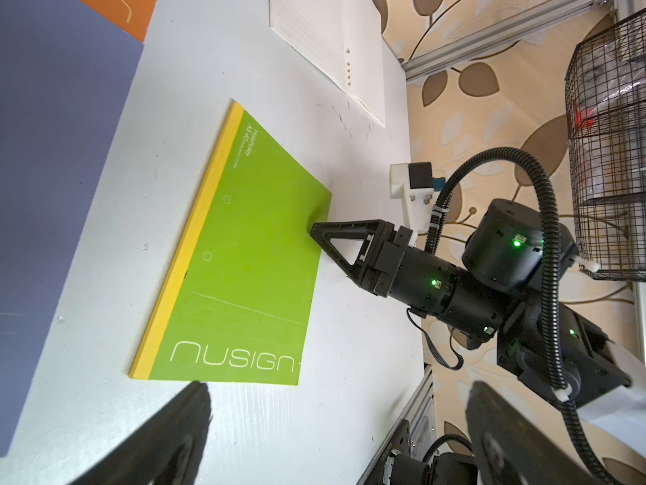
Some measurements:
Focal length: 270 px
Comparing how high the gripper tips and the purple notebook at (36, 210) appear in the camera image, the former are lower.
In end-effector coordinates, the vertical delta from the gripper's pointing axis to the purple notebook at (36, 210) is 4.0 centimeters up.
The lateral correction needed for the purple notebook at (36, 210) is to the left.
